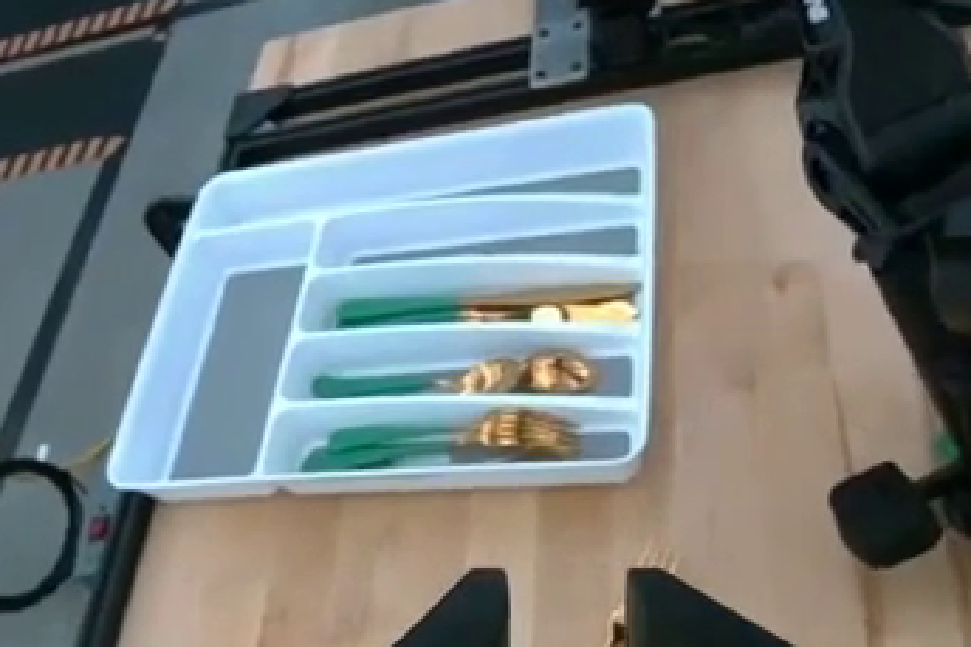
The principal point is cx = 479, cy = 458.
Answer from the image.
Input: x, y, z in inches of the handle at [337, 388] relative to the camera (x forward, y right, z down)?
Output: [26.6, -4.1, -2.0]
